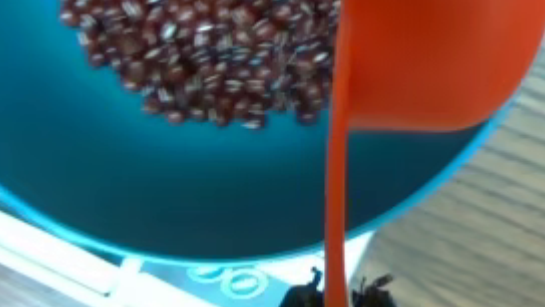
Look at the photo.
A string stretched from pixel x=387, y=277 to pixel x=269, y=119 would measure 0.09m.
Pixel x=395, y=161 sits 0.17m from the camera.
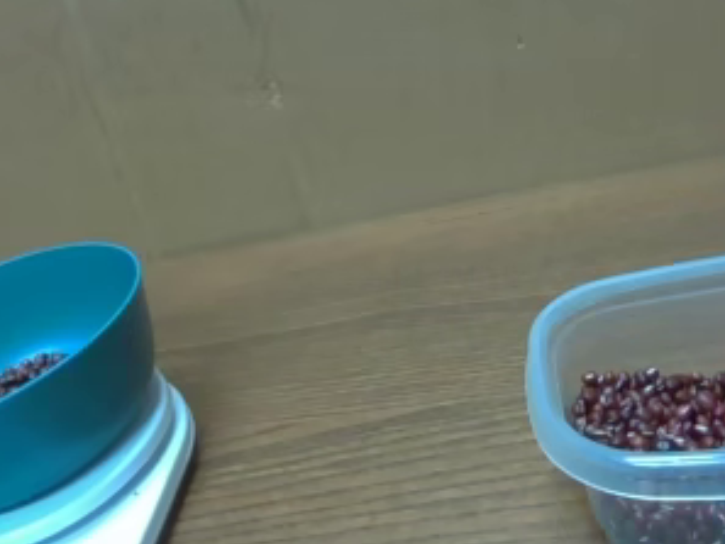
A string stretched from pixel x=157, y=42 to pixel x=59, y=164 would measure 0.15m.
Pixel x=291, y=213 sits 0.66m from the camera.
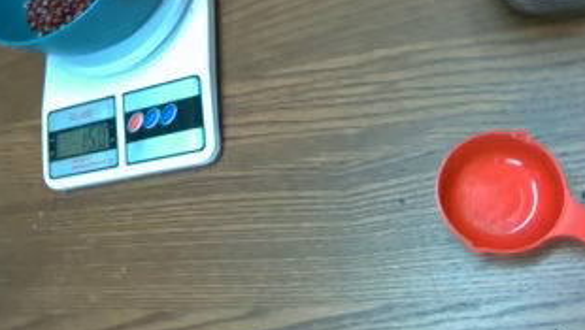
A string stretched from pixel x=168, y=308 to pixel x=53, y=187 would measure 0.14m.
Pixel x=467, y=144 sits 0.34m from the camera.
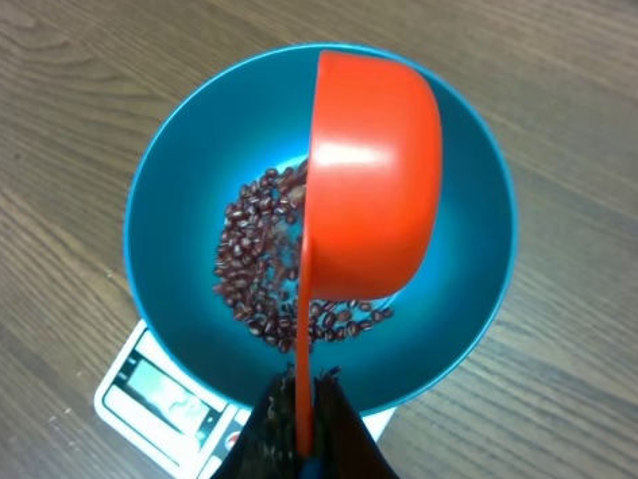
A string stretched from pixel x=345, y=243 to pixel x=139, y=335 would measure 0.21m.
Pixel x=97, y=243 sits 0.30m from the camera.
